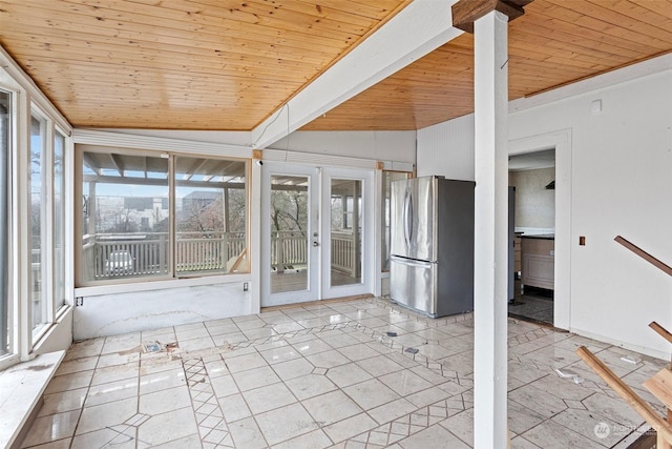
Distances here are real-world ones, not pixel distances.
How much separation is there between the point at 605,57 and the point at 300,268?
4086mm

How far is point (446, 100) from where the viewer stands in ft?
13.0

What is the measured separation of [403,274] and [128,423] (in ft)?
11.7

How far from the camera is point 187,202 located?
4.21 metres

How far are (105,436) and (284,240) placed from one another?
10.2ft

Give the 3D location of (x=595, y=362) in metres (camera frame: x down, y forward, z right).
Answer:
(0.41, 1.01, 0.78)

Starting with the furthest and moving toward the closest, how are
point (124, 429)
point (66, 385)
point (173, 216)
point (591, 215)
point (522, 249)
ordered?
point (522, 249) → point (173, 216) → point (591, 215) → point (66, 385) → point (124, 429)

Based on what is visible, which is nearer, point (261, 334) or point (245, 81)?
point (245, 81)

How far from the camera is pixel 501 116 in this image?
1.46 meters

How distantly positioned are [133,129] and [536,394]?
4669mm

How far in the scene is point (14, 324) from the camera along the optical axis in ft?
7.90

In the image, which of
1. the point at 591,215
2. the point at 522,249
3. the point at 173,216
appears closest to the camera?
the point at 591,215

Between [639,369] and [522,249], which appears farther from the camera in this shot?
[522,249]

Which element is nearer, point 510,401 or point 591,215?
point 510,401

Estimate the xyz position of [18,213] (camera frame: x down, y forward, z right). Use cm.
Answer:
(-8, 245, -230)

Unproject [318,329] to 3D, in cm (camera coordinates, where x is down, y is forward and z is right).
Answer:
(121, 389, -20)

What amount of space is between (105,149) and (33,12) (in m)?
2.34

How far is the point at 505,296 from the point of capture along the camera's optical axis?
4.94 ft

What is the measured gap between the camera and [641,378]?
8.80ft

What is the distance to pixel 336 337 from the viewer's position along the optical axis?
144 inches

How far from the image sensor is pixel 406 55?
1.85m

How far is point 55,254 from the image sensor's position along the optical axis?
3209mm

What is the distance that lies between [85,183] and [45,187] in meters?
0.72
